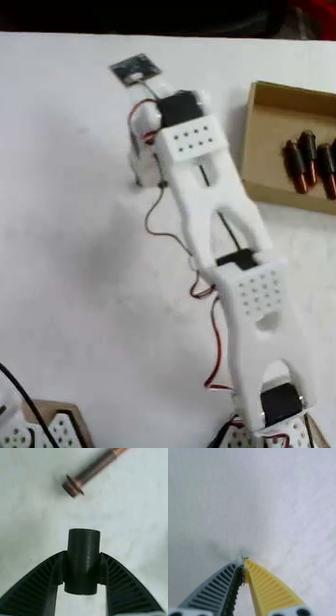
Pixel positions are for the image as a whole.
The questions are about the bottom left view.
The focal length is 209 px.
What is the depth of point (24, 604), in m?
0.087
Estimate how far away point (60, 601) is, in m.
0.200
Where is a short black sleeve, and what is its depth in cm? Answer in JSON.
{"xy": [84, 554], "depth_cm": 12.1}
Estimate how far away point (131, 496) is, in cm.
17.5
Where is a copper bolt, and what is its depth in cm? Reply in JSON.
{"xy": [105, 460], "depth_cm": 16.0}
